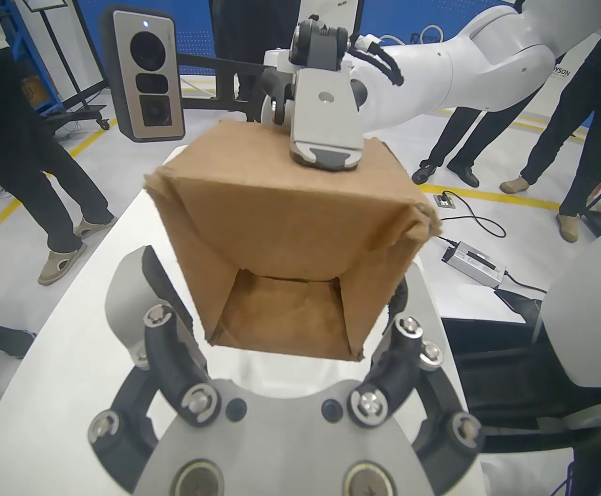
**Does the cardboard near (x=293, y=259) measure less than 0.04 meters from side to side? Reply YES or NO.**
NO

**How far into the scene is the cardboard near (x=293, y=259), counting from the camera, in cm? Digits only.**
7.2

